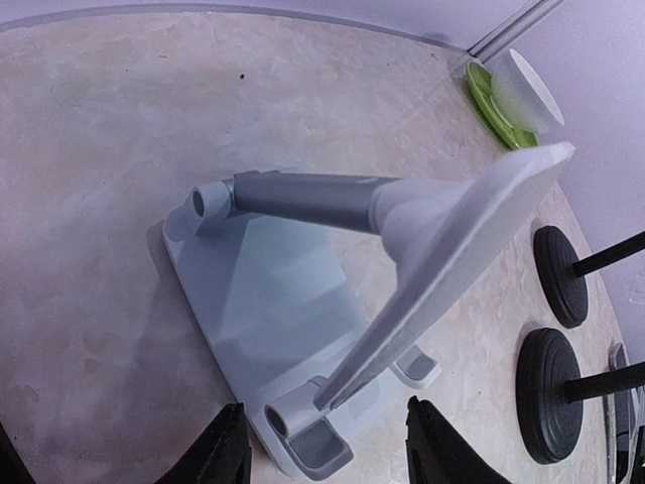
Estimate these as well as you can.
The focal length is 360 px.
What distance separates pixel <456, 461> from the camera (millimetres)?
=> Looks like 61 mm.
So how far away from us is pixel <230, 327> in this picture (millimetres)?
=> It's roughly 121 mm from the lens.
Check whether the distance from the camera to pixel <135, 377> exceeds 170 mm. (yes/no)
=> No
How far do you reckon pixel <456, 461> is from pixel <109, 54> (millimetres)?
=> About 205 mm.
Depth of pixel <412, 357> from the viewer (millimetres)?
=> Pixel <412, 357> sits about 130 mm away.
